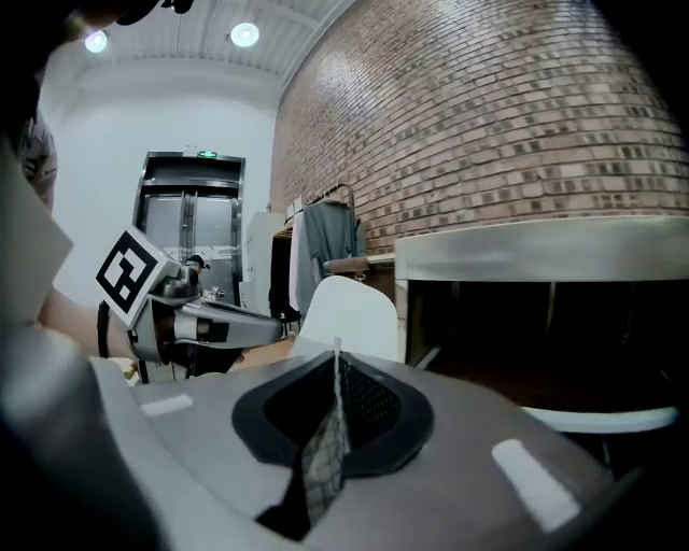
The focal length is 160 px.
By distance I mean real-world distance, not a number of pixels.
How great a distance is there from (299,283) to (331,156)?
121.7cm

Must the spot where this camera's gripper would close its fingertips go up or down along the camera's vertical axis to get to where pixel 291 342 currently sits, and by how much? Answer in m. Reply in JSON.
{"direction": "down", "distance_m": 0.324}

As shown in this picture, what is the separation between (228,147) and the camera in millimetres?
2255

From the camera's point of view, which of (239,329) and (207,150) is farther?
(207,150)

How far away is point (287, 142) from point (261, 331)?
293.8cm

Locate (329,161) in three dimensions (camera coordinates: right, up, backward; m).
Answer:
(-0.094, 0.977, -1.300)

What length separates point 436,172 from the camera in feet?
2.125

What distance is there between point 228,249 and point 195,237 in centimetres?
62.5

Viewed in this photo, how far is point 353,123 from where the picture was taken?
1029mm

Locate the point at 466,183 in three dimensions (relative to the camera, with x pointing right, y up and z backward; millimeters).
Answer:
(547, 380, -553)

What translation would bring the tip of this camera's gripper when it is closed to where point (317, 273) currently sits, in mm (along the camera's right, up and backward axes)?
(-100, 40, -626)

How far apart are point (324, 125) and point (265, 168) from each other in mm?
2037

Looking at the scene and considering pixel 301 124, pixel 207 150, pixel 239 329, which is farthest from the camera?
pixel 207 150

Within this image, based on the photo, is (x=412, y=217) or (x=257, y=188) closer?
(x=412, y=217)

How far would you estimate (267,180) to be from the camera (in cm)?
281.5

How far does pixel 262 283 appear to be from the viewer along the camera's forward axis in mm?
1989

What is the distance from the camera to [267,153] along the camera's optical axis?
2.755 m

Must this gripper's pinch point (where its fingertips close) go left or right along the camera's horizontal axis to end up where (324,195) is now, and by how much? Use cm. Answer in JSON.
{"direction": "left", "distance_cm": 9.4}

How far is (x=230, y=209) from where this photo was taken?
101.05 inches

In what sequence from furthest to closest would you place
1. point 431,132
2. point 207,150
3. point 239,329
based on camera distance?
point 207,150 → point 431,132 → point 239,329

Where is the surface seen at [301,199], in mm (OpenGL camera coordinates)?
(-440, 816, -1747)

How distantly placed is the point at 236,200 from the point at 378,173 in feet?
9.358

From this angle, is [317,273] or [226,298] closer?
[317,273]

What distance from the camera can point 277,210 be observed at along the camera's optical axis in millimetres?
2468

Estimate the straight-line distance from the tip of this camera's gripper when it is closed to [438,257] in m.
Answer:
0.223

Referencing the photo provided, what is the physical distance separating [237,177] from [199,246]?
4.764 ft

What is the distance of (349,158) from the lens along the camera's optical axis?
1.104 meters
